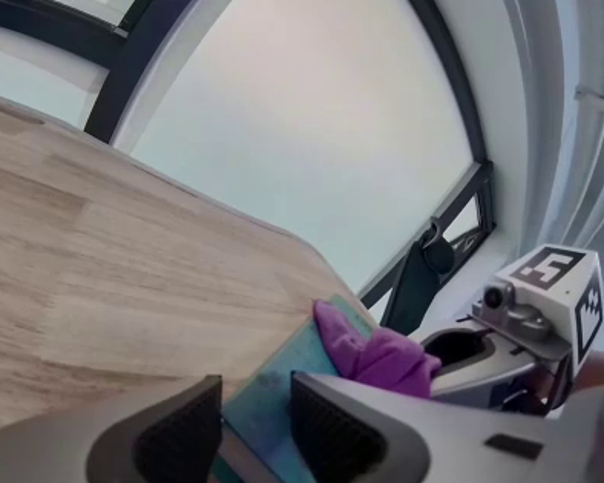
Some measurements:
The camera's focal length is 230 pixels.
Between pixel (x=118, y=289) and the cloth seen at (x=376, y=356), the distance is 17cm.
The distance from the camera to pixel (x=353, y=433) is 6cm.
The depth of the cloth seen at (x=376, y=356) is 14cm.
Straight-line distance, pixel (x=353, y=433) to pixel (x=324, y=396): 2cm.
Seen from the camera, pixel (x=298, y=224) lies at a depth of 102cm.
From the lens, pixel (x=101, y=72) is about 39cm away.
A straight line from pixel (x=425, y=371) to pixel (x=200, y=158) would be 78cm long.
The nearer to the camera, of pixel (x=324, y=396) and pixel (x=425, y=371), is pixel (x=324, y=396).
